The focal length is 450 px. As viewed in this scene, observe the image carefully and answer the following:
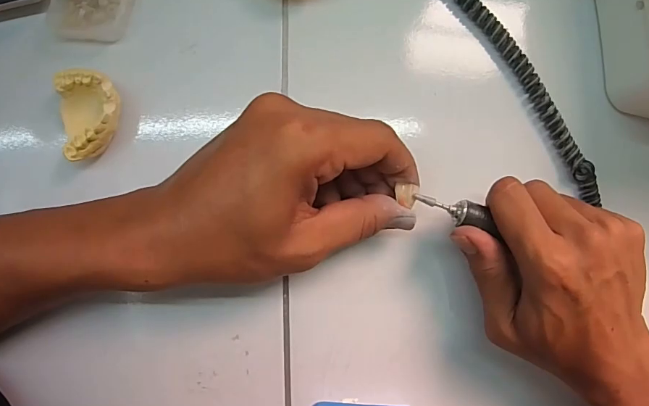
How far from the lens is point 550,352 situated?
0.212 meters

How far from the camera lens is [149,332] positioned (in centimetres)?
25.2

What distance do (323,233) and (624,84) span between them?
241mm

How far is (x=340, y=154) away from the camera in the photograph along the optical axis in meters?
0.192

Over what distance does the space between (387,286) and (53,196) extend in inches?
8.66

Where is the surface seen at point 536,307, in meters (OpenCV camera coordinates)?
(0.111, 0.054, 0.210)

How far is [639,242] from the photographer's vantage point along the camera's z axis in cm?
21.0

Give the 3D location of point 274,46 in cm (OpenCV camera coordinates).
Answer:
(-3.0, -9.5, 25.9)

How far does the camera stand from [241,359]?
0.856 ft

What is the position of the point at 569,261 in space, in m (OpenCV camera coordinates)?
(0.123, 0.028, 0.197)

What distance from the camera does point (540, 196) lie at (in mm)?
233

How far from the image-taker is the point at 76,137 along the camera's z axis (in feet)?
0.745

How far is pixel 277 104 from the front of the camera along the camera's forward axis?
195mm

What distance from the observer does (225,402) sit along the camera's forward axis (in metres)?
0.260
